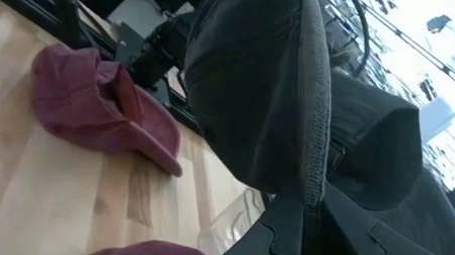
**Right or left? Which way must the pink-maroon cloth at pixel (149, 250) be moved for it to appear horizontally centred in the photo?**
right

**Is the hat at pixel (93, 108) too wide for a parallel gripper with a 0.1 metres stroke? Answer yes or no.**
yes

**In the picture, does the path from the pink-maroon cloth at pixel (149, 250) to the hat go down or up?**
up

